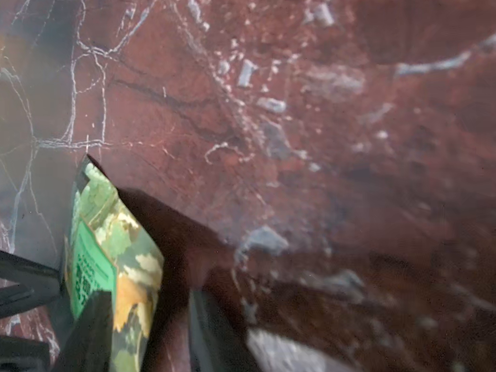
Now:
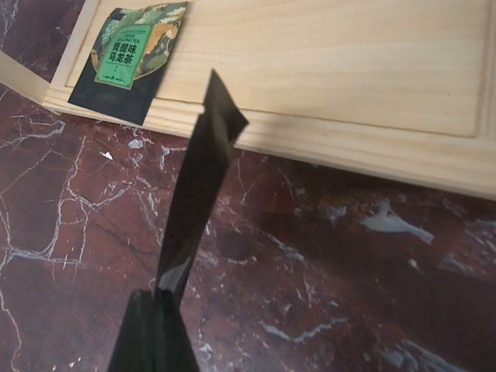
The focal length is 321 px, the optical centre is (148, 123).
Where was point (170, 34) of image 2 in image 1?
out of view
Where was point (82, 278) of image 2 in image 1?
[109, 163]
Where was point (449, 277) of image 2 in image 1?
out of view
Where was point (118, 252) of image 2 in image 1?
[150, 115]
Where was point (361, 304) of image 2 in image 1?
out of view
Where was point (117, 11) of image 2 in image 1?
out of view
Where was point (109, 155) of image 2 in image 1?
out of view
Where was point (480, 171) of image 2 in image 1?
out of view
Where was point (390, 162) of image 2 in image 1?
out of view
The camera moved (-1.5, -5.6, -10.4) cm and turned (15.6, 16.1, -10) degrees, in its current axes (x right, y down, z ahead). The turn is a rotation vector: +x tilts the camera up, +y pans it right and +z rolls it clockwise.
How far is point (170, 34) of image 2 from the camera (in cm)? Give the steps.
In image 1: out of view, so can't triangulate
Depth ≈ 23.3 cm
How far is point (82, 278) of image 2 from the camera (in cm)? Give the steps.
In image 1: (109, 163)
Lens distortion: small, but non-square pixels can throw off triangulation
Depth ≈ 22.7 cm
